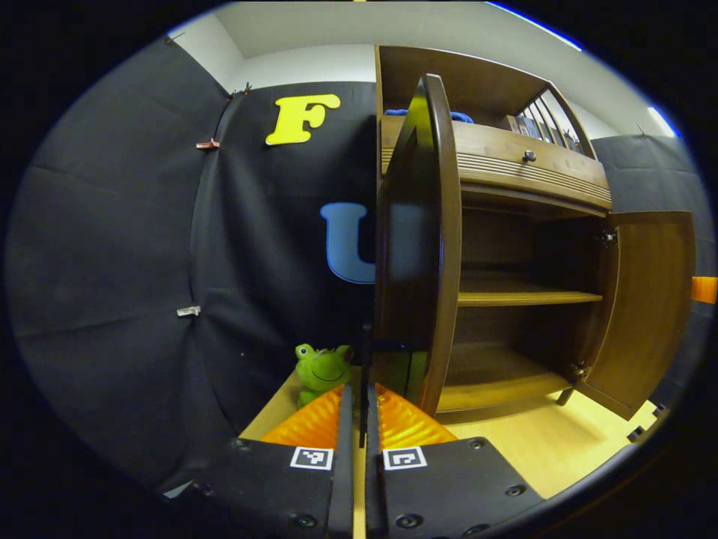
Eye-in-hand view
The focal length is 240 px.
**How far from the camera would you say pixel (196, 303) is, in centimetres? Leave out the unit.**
73.5

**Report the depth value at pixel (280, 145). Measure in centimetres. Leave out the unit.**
77.7

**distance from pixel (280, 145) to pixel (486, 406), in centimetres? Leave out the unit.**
116.5

